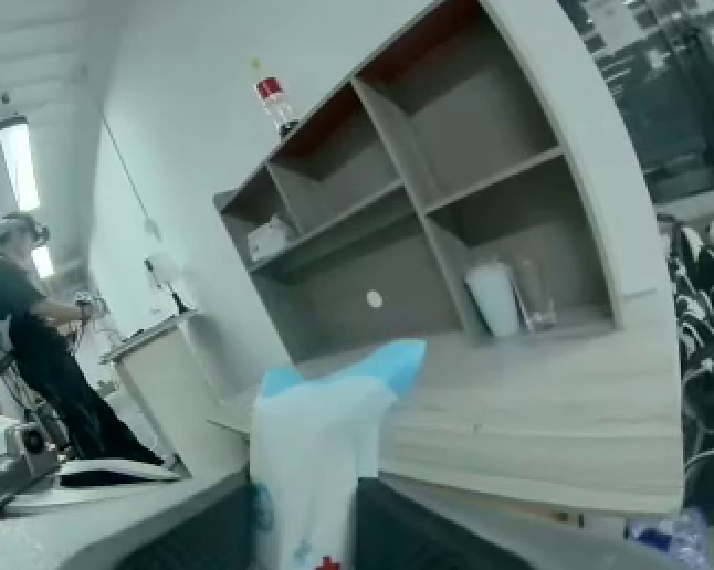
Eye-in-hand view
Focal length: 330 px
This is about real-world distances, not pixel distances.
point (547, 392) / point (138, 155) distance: 196 centimetres
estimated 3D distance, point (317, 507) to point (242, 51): 109 centimetres
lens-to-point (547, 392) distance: 40 centimetres
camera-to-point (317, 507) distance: 8 centimetres
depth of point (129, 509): 6 centimetres
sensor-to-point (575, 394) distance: 37 centimetres
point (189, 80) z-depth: 101 centimetres
